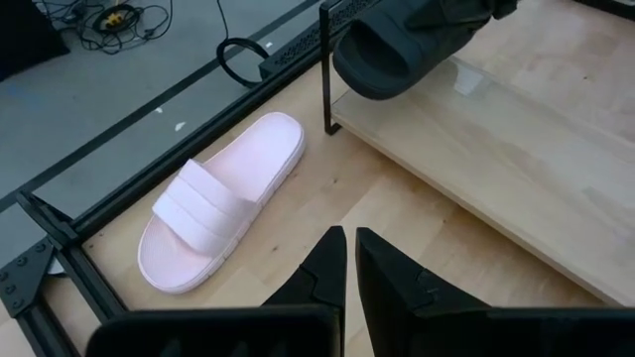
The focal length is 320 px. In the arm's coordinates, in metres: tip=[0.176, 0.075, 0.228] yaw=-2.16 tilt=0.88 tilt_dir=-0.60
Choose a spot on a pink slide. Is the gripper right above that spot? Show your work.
Pink slide: at (220, 202)
Going straight down, the gripper lands at: (328, 323)
Gap right in the picture ≈ -0.111 m
Gap up in the picture ≈ 0.108 m
Picture right, in the arm's axes = (cos(yaw), sin(yaw)) = (cos(-2.16), sin(-2.16)) = (-0.556, -0.831)
Picture up, in the arm's axes = (-sin(yaw), cos(yaw)) = (0.831, -0.556)
Move = gap right * picture right + gap up * picture up = -0.111 * (-0.556, -0.831) + 0.108 * (0.831, -0.556) = (0.151, 0.032) m
Goal = tip + move = (0.176, 0.075) + (0.151, 0.032) = (0.327, 0.107) m
Distance to move = sqrt(0.151^2 + 0.032^2) = 0.154 m
Lined up (within 0.02 m)? 0.154 >= 0.02, so no
